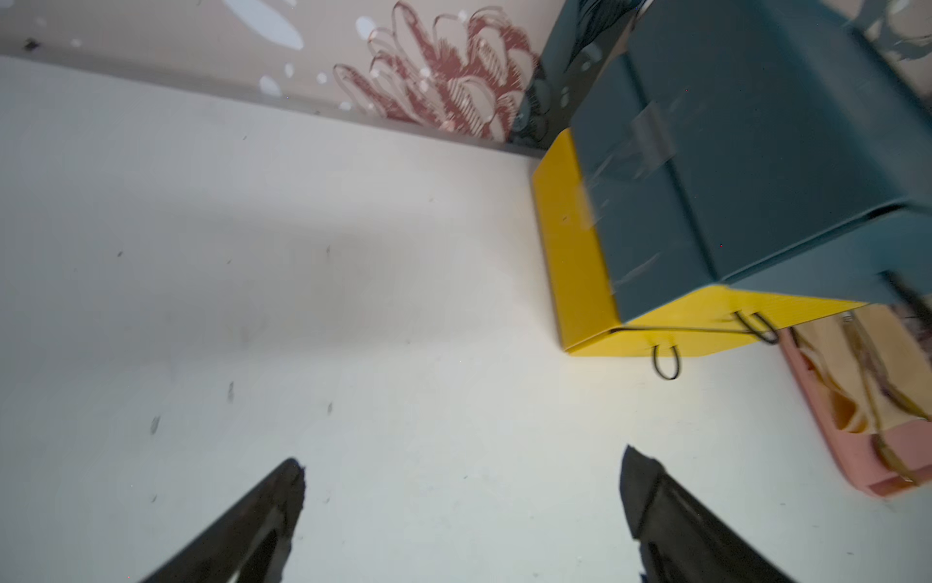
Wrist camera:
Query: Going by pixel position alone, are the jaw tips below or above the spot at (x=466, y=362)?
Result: below
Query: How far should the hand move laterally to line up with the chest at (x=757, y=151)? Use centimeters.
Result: 15.4 to the right
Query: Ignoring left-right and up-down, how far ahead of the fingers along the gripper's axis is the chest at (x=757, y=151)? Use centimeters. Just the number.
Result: 12.0
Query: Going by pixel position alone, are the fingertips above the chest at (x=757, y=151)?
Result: no
